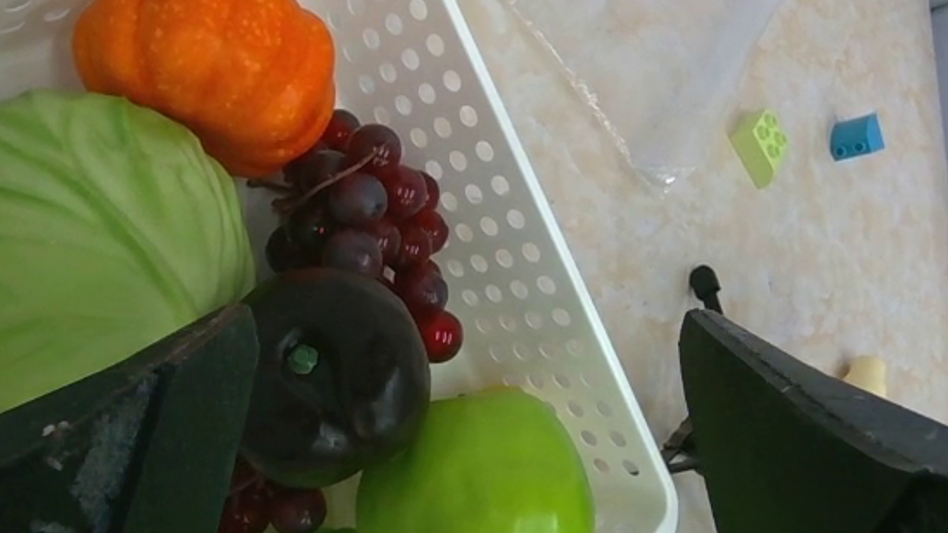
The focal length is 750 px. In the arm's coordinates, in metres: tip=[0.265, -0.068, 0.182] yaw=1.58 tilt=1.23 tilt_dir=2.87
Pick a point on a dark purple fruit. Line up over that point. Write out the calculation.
Dark purple fruit: at (331, 371)
Going straight down, the gripper lands at: (312, 353)
Offset right in the picture ≈ 0.006 m
Offset up in the picture ≈ -0.004 m
Picture right, in the arm's axes = (cos(yaw), sin(yaw)) = (cos(1.58), sin(1.58)) = (-0.009, 1.000)
Picture up, in the arm's axes = (-sin(yaw), cos(yaw)) = (-1.000, -0.009)
Move = offset right * picture right + offset up * picture up = 0.006 * (-0.009, 1.000) + (-0.004) * (-1.000, -0.009) = (0.004, 0.006) m
Target = tip + move = (0.265, -0.068) + (0.004, 0.006) = (0.269, -0.062) m
Distance to move = sqrt(0.004^2 + 0.006^2) = 0.007 m
Lined up already (within 0.02 m)? 0.007 < 0.02, so yes
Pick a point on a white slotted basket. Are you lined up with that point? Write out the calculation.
White slotted basket: at (443, 42)
Going straight down, the gripper lands at: (312, 353)
Offset right in the picture ≈ 0.059 m
Offset up in the picture ≈ 0.122 m
Picture right, in the arm's axes = (cos(yaw), sin(yaw)) = (cos(1.58), sin(1.58)) = (-0.009, 1.000)
Picture up, in the arm's axes = (-sin(yaw), cos(yaw)) = (-1.000, -0.009)
Move = offset right * picture right + offset up * picture up = 0.059 * (-0.009, 1.000) + 0.122 * (-1.000, -0.009) = (-0.123, 0.058) m
Target = tip + move = (0.265, -0.068) + (-0.123, 0.058) = (0.142, -0.010) m
Distance to move = sqrt((-0.123)^2 + 0.058^2) = 0.136 m
Lined up (within 0.02 m)? 0.136 >= 0.02, so no
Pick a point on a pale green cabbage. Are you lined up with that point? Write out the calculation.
Pale green cabbage: at (45, 250)
Going straight down, the gripper lands at: (312, 353)
Offset right in the picture ≈ -0.064 m
Offset up in the picture ≈ 0.023 m
Picture right, in the arm's axes = (cos(yaw), sin(yaw)) = (cos(1.58), sin(1.58)) = (-0.009, 1.000)
Picture up, in the arm's axes = (-sin(yaw), cos(yaw)) = (-1.000, -0.009)
Move = offset right * picture right + offset up * picture up = -0.064 * (-0.009, 1.000) + 0.023 * (-1.000, -0.009) = (-0.022, -0.064) m
Target = tip + move = (0.265, -0.068) + (-0.022, -0.064) = (0.243, -0.132) m
Distance to move = sqrt((-0.022)^2 + (-0.064)^2) = 0.068 m
Lined up (within 0.02 m)? 0.068 >= 0.02, so no
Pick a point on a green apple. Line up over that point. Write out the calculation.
Green apple: at (478, 509)
Going straight down, the gripper lands at: (312, 353)
Offset right in the picture ≈ 0.054 m
Offset up in the picture ≈ -0.041 m
Picture right, in the arm's axes = (cos(yaw), sin(yaw)) = (cos(1.58), sin(1.58)) = (-0.009, 1.000)
Picture up, in the arm's axes = (-sin(yaw), cos(yaw)) = (-1.000, -0.009)
Move = offset right * picture right + offset up * picture up = 0.054 * (-0.009, 1.000) + (-0.041) * (-1.000, -0.009) = (0.041, 0.054) m
Target = tip + move = (0.265, -0.068) + (0.041, 0.054) = (0.306, -0.014) m
Distance to move = sqrt(0.041^2 + 0.054^2) = 0.068 m
Lined up already (within 0.02 m)? 0.068 >= 0.02, so no
